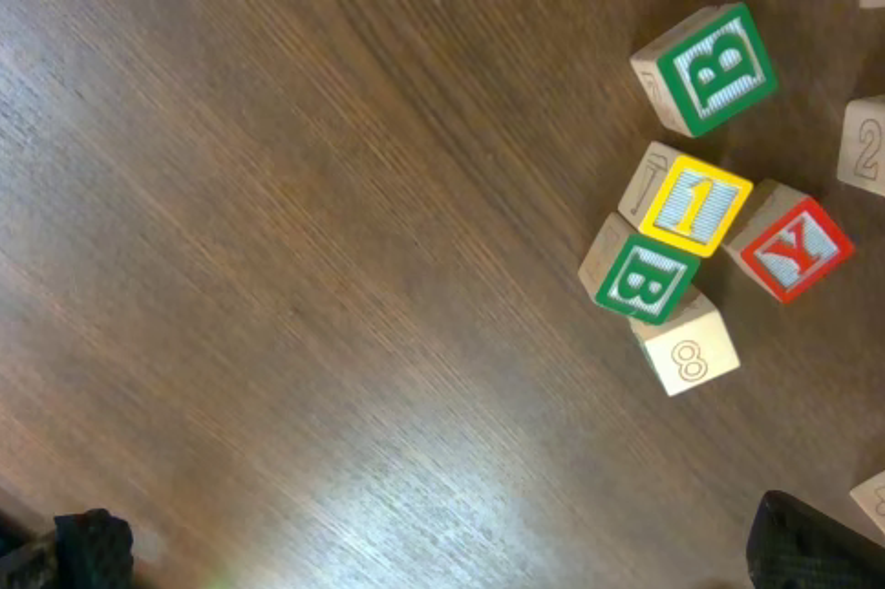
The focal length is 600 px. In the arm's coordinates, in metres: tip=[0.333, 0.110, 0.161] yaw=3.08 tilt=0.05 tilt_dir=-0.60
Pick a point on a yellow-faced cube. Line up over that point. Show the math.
Yellow-faced cube: at (682, 200)
Spot straight below the gripper: (438, 241)
Error right in the image: about 0.087 m
Error up in the image: about 0.026 m
Image right, in the arm's axes = (cos(yaw), sin(yaw)) = (cos(3.08), sin(3.08)) = (-0.998, 0.062)
Image up, in the arm's axes = (-sin(yaw), cos(yaw)) = (-0.062, -0.998)
Move = error right * image right + error up * image up = 0.087 * (-0.998, 0.062) + 0.026 * (-0.062, -0.998) = (-0.088, -0.021) m
New position = tip + move = (0.333, 0.110) + (-0.088, -0.021) = (0.245, 0.089) m
Distance to move = sqrt((-0.088)^2 + (-0.021)^2) = 0.090 m
Lined up to begin with (within 0.02 m)? 0.090 >= 0.02, so no
